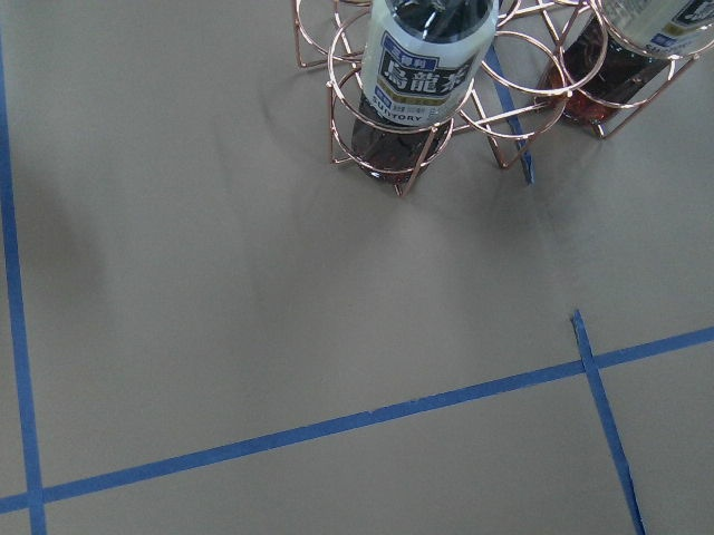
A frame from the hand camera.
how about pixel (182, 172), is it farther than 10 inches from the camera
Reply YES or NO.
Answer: YES.
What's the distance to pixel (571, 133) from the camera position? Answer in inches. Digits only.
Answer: 16.7
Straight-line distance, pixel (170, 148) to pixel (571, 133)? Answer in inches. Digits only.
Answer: 12.7
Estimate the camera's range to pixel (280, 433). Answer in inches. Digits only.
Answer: 14.3
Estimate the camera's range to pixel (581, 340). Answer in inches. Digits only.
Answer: 15.3
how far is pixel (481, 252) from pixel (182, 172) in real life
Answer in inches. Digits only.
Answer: 9.4
